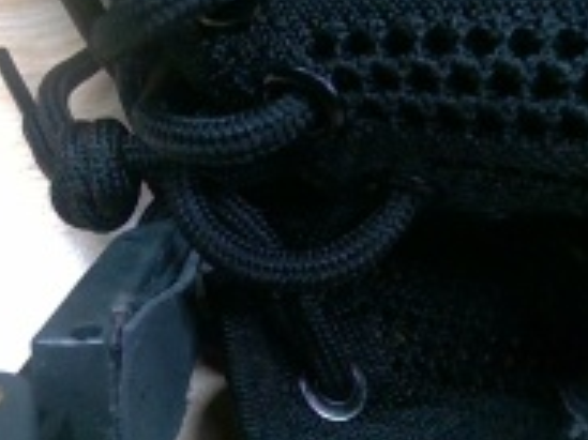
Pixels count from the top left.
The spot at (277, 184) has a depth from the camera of 9.2 cm.
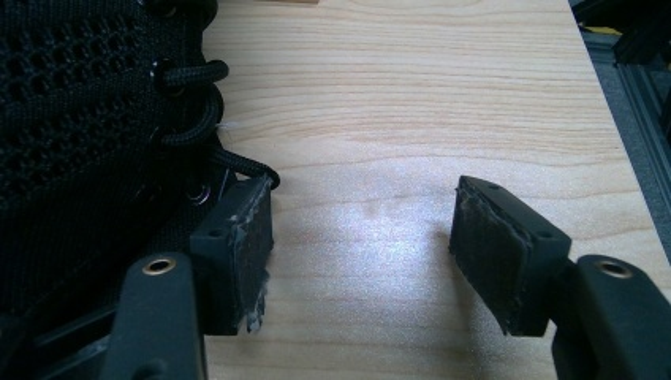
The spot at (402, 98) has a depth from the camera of 13.7 cm.
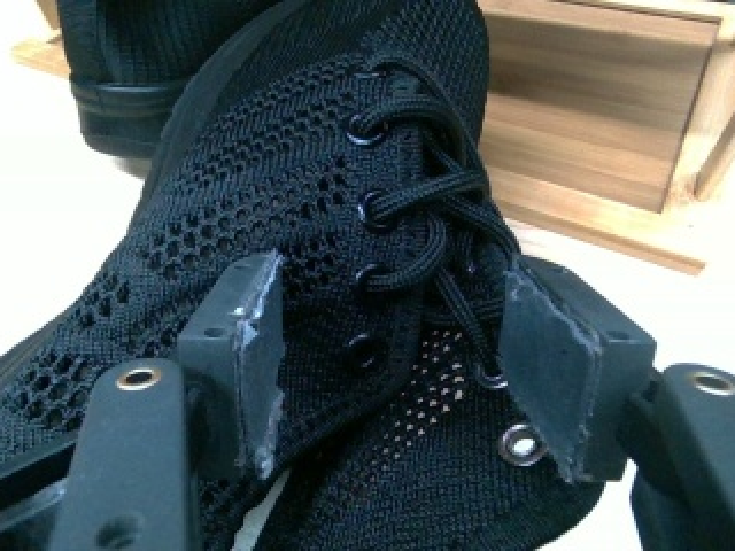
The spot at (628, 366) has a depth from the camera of 7.5 cm.
